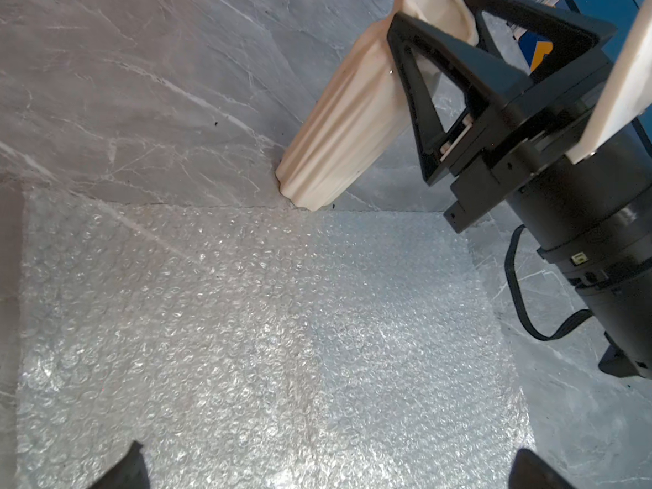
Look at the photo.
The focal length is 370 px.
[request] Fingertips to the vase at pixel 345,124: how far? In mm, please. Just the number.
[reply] 219
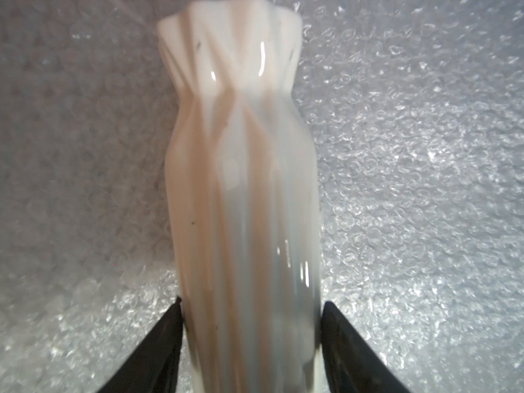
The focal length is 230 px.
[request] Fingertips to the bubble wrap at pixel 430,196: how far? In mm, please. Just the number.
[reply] 124
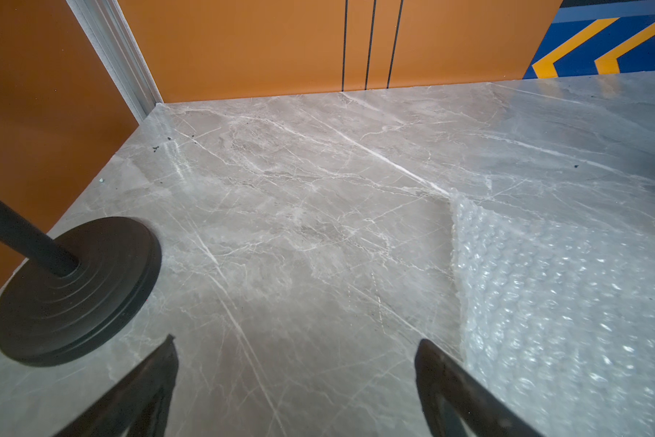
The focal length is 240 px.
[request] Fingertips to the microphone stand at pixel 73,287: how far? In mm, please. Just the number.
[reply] 182
